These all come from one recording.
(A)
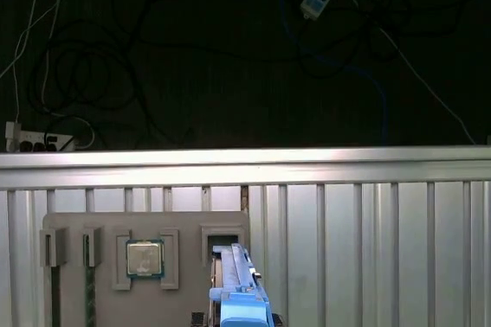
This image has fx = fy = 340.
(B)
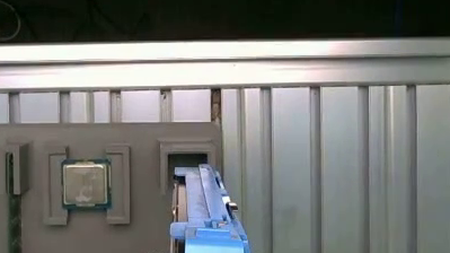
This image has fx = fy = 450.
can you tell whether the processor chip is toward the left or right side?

Left.

